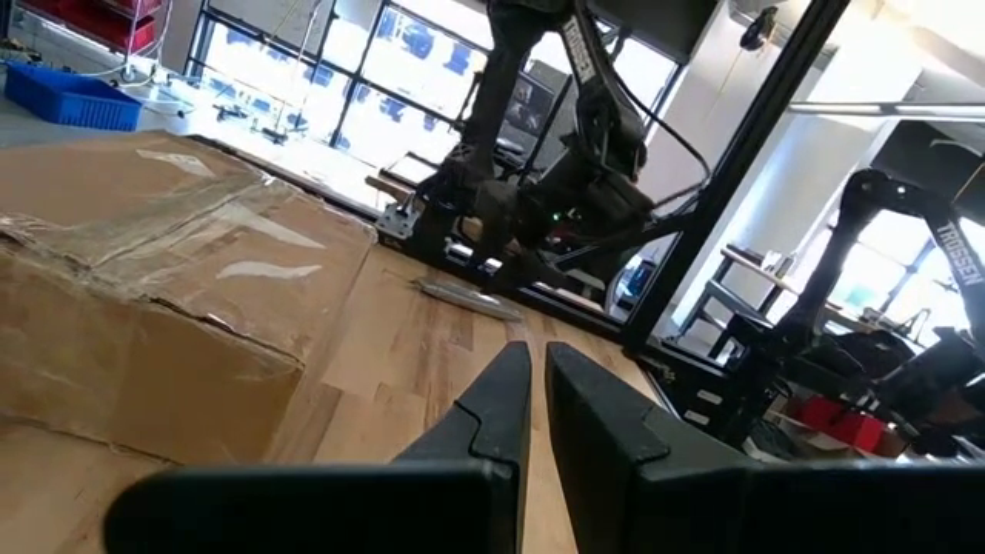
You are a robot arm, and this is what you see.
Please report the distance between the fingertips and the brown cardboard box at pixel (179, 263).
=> The straight-line distance between the gripper tips and the brown cardboard box at pixel (179, 263) is 10.1 inches.
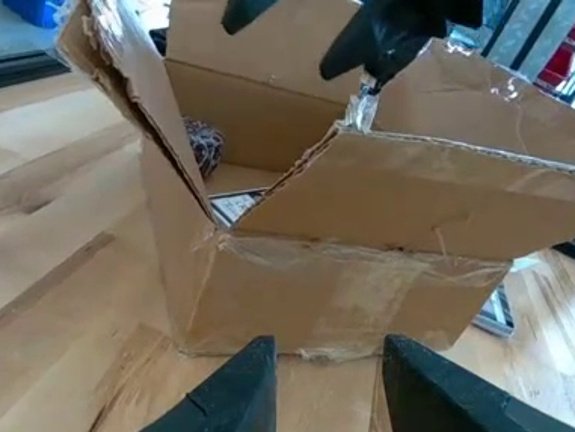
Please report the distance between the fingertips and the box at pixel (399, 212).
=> The straight-line distance between the gripper tips and the box at pixel (399, 212) is 5.4 inches.
